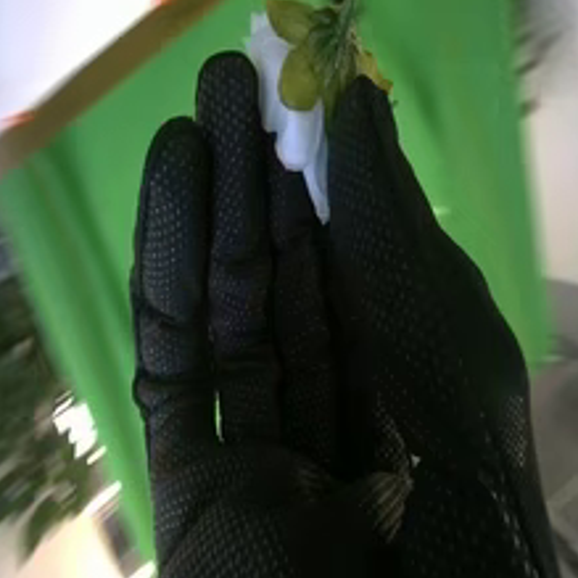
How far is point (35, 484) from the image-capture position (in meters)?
2.318

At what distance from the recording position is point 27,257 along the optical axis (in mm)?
362

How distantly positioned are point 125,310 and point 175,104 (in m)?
0.164

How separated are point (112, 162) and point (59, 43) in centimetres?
12.7

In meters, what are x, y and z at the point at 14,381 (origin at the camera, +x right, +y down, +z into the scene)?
(-2.106, 0.399, 2.280)

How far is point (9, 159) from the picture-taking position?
326 millimetres

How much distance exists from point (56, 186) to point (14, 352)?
2680 mm

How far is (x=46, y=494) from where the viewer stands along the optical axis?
7.707 feet

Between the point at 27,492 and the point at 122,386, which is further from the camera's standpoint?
the point at 27,492

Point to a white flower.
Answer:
(294,120)

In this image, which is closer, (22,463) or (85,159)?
(85,159)

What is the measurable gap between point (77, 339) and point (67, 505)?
2.712 m

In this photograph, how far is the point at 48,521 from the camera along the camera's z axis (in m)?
2.329

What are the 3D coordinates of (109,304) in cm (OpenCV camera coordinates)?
(-23.4, 1.2, 38.7)

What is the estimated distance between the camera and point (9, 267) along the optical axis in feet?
7.527

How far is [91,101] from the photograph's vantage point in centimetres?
34.2

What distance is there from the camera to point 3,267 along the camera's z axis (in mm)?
2276

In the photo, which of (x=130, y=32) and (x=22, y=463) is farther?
(x=22, y=463)
